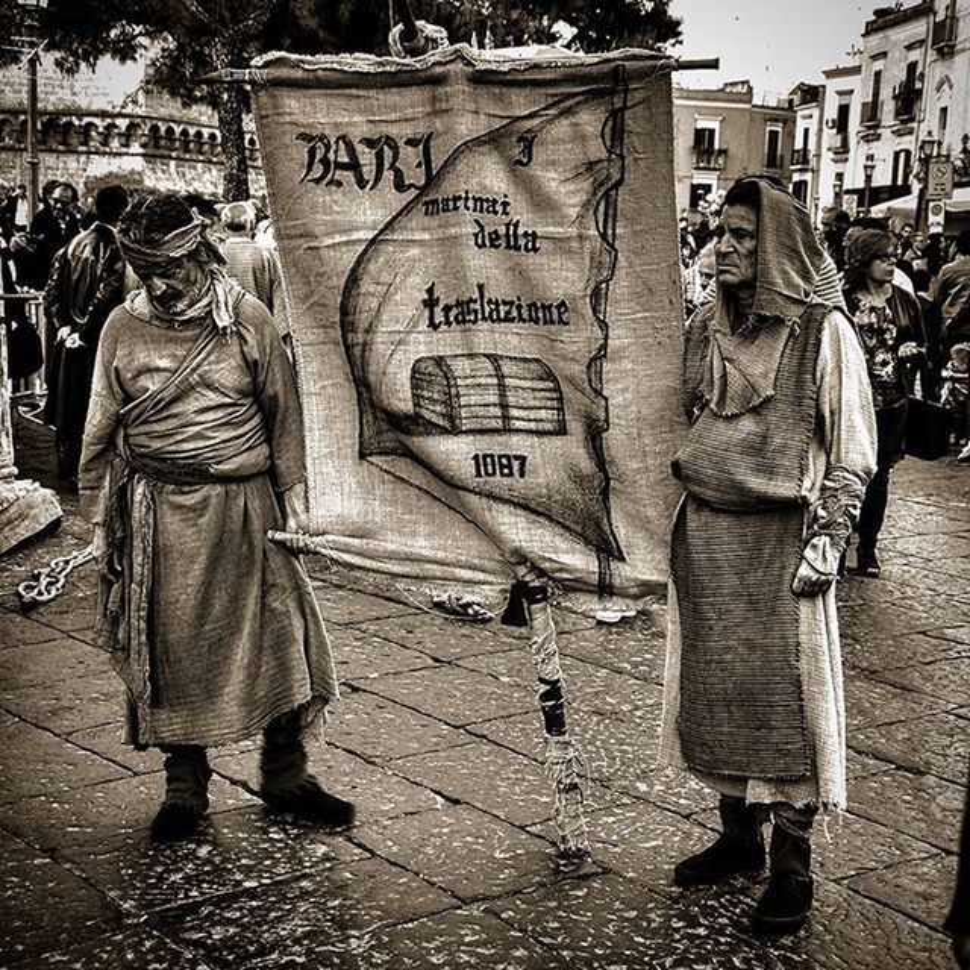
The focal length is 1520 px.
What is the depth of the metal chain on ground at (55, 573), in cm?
723.8
